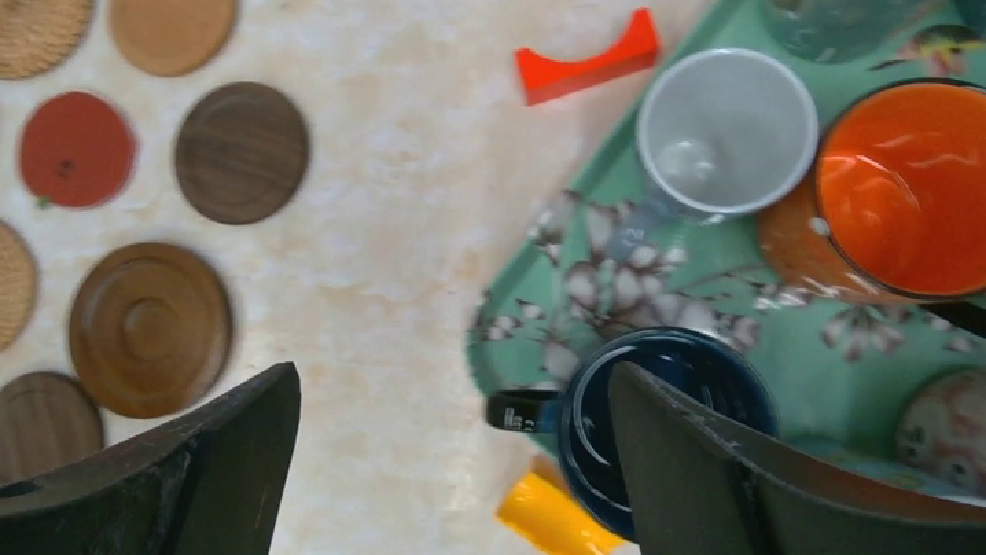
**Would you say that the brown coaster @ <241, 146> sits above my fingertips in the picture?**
Yes.

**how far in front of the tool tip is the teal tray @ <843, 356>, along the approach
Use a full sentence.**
The remaining forward travel before the fingers are even with the teal tray is 3.6 in.

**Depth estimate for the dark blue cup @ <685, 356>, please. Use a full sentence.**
The distance between the lens and the dark blue cup @ <685, 356> is 10.6 in.

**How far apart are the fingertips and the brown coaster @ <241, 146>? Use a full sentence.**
The distance from the fingertips to the brown coaster @ <241, 146> is 11.1 in.

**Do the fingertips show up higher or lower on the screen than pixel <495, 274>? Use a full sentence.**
In the photo, the fingertips appear lower than pixel <495, 274>.

